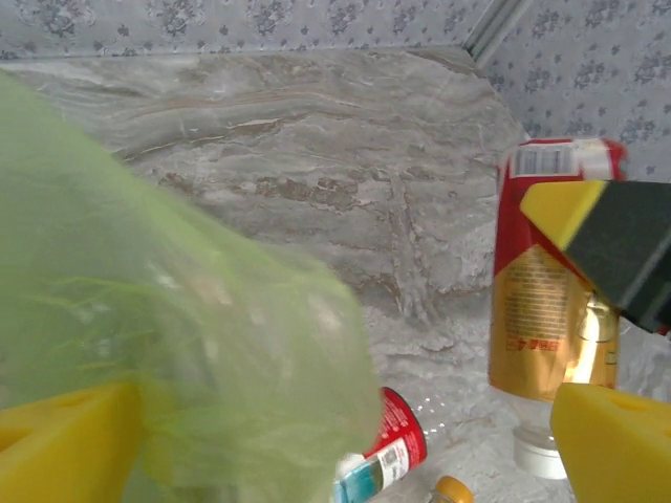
**Question:** gap between jaw tips and the bottle at [556, 330], in cm? Leave out the unit.
**Answer:** 15.8

